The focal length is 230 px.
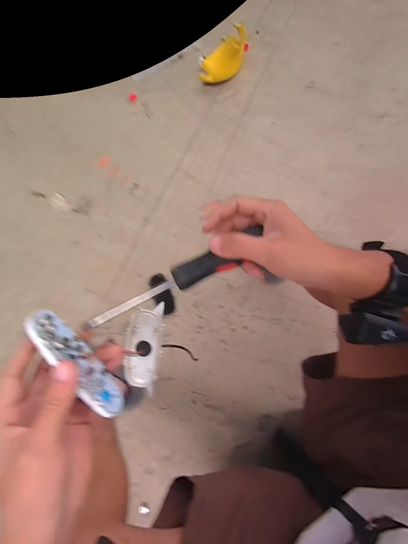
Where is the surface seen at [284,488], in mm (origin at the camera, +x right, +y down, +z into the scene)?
(121, 326, 346)

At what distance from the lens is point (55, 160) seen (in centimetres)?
88.0

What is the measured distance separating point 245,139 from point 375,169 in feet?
1.568

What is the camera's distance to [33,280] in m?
0.745

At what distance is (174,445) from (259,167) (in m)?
0.883

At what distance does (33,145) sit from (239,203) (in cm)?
107.8

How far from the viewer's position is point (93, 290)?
2.335 ft

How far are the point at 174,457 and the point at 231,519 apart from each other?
0.295m

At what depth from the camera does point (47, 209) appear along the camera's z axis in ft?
2.663

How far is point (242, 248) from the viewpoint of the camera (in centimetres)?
20.4

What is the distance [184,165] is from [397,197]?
760 mm

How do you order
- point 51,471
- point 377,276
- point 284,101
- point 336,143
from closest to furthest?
point 51,471 < point 377,276 < point 336,143 < point 284,101

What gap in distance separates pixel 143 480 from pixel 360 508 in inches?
18.33

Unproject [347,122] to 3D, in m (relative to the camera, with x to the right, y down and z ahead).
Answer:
(0.558, -0.582, 0.889)

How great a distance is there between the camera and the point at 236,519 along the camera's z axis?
0.305 m

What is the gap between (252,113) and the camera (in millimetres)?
935

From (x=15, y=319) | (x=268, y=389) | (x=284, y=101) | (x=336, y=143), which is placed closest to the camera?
(x=268, y=389)

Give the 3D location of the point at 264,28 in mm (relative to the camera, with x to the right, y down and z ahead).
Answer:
(291, -1166, 1097)

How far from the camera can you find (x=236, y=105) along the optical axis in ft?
3.090

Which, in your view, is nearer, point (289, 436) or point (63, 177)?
point (289, 436)

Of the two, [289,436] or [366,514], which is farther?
[289,436]

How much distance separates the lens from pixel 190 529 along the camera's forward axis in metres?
0.290

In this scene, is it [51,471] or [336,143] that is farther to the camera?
[336,143]
